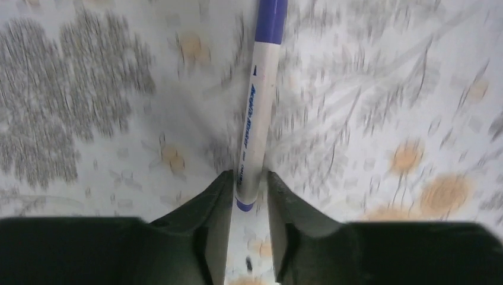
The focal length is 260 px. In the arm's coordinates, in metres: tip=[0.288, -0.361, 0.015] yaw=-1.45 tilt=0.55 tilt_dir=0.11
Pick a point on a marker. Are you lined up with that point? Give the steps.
Marker: pixel (267, 32)
Where the gripper would land: (248, 177)
Gap right in the image ≈ 0.009 m
Gap up in the image ≈ 0.077 m
Image right, in the arm's axes = (cos(yaw), sin(yaw)) = (cos(-1.45), sin(-1.45)) = (0.121, -0.993)
Image up, in the arm's axes = (-sin(yaw), cos(yaw)) = (0.993, 0.121)
Move = gap right × image right + gap up × image up = 0.009 × (0.121, -0.993) + 0.077 × (0.993, 0.121) = (0.078, 0.000) m
New position = tip + move = (0.288, -0.361) + (0.078, 0.000) = (0.366, -0.361) m
Length of the move = √(0.078² + 0.000²) = 0.078 m
Lined up (within 0.02 m)? 0.078 ≥ 0.02, so no
